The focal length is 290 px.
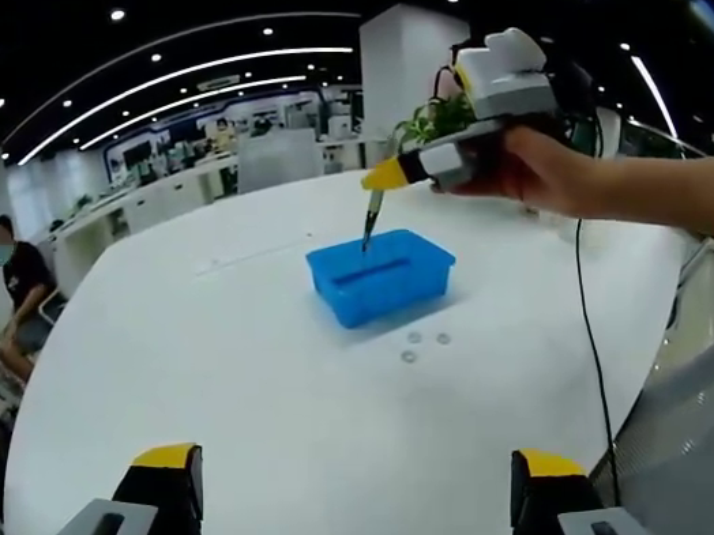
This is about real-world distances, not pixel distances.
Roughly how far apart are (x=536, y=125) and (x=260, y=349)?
359 mm

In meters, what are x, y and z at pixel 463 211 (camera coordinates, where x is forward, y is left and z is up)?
(0.678, -0.265, 0.145)

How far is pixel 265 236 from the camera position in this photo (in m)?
0.610

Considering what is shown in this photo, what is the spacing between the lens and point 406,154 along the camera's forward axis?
22.7cm

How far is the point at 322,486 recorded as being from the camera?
17.5cm

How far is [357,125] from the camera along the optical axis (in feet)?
9.557

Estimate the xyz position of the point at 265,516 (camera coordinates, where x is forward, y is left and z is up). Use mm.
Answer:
(150, 73, -187)

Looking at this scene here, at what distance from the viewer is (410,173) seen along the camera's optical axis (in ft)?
0.760

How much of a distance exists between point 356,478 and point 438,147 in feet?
0.877

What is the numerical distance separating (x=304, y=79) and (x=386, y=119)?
2.819 m

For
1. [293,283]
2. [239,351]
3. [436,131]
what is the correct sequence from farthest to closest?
1. [436,131]
2. [293,283]
3. [239,351]

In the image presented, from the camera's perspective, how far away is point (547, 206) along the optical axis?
0.208 metres

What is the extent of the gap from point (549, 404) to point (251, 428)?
11.61 inches

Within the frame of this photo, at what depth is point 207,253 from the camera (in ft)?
1.854

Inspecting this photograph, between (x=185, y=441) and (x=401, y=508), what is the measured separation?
209 mm

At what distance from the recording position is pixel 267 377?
0.912 feet

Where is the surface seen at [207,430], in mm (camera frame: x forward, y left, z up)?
(218, 147, -153)

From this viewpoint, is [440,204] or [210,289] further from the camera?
[440,204]

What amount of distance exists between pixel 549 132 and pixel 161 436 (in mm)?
458

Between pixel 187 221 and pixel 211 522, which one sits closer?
pixel 211 522

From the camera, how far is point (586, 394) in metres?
0.215

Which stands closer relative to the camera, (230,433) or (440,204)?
(230,433)

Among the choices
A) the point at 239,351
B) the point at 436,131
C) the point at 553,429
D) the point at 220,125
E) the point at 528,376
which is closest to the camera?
the point at 553,429
